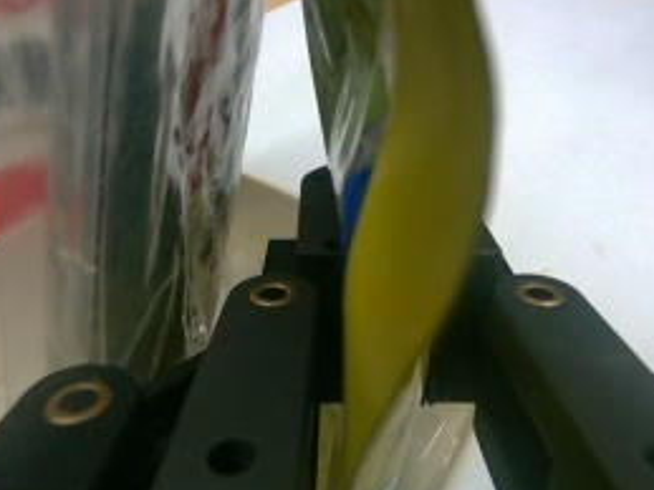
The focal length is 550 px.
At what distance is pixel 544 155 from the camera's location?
33.5 cm

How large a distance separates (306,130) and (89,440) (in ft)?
1.037

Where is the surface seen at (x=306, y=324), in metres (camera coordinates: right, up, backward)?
(-0.003, -0.011, -0.073)

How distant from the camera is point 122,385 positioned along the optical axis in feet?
0.209

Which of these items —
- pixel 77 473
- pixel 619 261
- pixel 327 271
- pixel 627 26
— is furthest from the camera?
pixel 627 26

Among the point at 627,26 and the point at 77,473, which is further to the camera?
the point at 627,26

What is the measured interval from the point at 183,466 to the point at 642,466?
1.68 inches

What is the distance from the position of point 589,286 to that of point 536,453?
21.8 cm

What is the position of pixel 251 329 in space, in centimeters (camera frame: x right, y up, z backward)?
(-1.0, -1.1, -7.2)

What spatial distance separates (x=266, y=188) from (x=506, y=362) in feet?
0.578

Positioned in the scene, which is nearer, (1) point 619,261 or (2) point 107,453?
(2) point 107,453

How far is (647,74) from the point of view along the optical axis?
0.414m

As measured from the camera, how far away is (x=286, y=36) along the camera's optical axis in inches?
18.30

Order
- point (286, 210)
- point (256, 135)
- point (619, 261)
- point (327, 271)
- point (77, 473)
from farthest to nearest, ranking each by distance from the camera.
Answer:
point (256, 135) → point (619, 261) → point (286, 210) → point (327, 271) → point (77, 473)

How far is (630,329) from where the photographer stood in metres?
0.238

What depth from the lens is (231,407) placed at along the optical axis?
0.059 m

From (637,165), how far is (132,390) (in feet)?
1.129

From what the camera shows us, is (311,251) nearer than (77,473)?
No

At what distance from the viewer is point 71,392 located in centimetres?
6.3

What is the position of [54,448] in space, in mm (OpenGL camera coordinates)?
(-27, -20, -55)

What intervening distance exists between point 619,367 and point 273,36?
45.4 centimetres

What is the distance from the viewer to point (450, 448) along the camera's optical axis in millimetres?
197

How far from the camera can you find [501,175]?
12.66 inches
